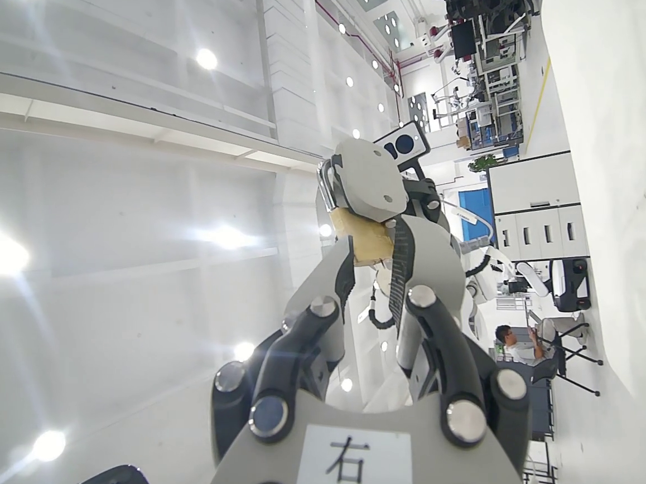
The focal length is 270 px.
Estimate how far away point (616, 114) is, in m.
0.252
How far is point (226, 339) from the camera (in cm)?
360.5
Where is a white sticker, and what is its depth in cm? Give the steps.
Location: (343, 461)
Endpoints: (301, 457), (411, 468)
Apparent size = sqrt((411 - 301)^2 + (468 - 457)^2) = 111 px
Actual size ≈ 2.2 cm
Depth = focal length * actual size / apparent size = 270 * 2.2 / 111 = 5.4 cm
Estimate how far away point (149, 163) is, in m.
3.011
